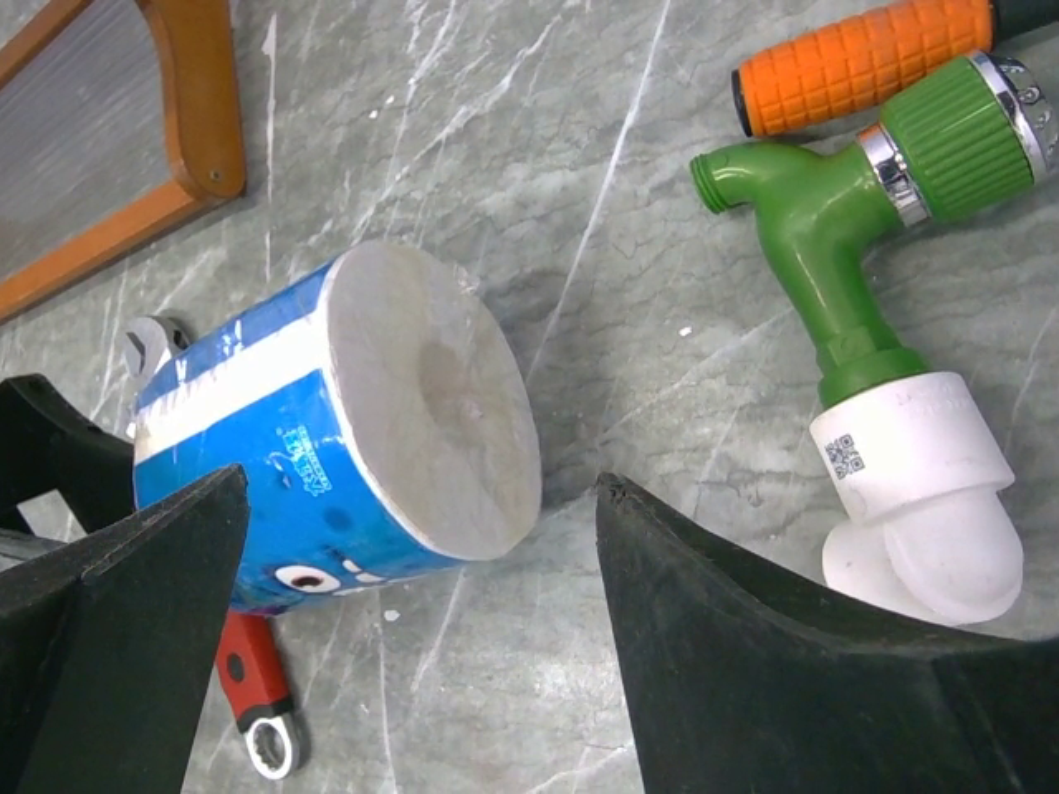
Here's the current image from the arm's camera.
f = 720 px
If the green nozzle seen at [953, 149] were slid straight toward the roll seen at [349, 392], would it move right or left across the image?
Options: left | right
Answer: left
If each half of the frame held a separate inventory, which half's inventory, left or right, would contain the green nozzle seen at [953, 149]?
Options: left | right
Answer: right
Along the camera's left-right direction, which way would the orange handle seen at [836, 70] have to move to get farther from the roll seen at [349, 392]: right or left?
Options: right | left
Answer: right
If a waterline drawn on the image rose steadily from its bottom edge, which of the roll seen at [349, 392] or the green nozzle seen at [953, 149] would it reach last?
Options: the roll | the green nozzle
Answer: the green nozzle
